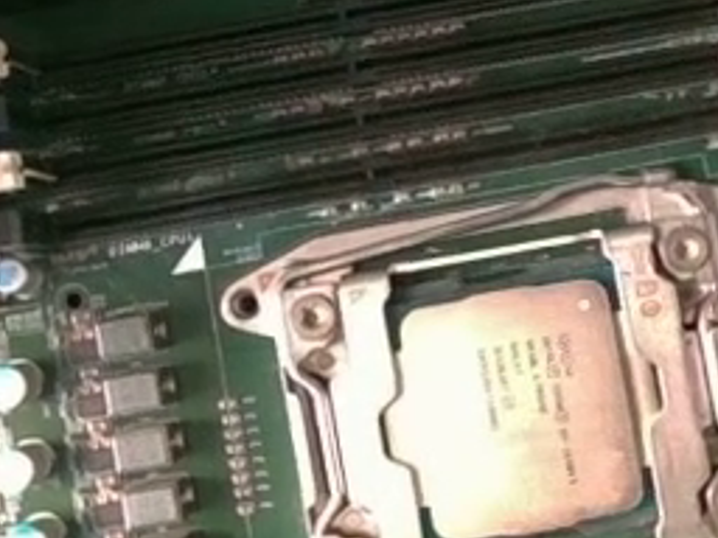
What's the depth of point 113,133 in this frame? roughly 21.6 centimeters
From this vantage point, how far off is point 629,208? roughly 20.3 centimeters
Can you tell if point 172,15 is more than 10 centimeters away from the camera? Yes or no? yes
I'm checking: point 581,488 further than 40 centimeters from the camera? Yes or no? no
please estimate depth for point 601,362 roughly 19.8 centimeters
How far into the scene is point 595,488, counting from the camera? roughly 19.7 centimeters
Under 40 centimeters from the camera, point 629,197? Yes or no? yes
